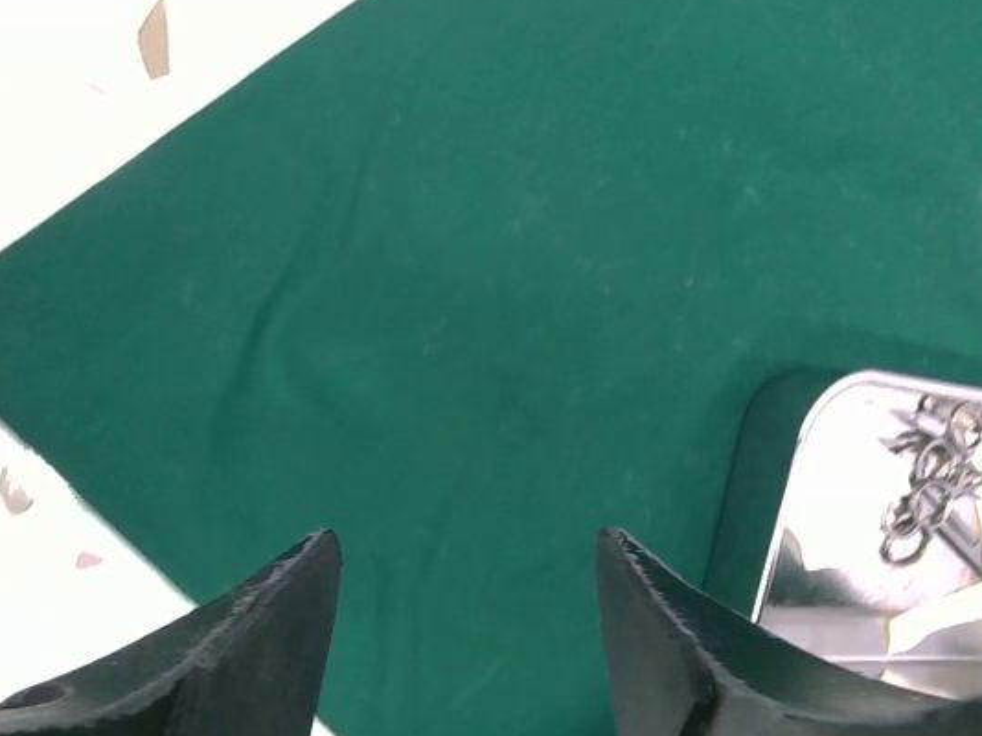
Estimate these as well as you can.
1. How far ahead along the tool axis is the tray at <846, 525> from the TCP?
11.0 cm
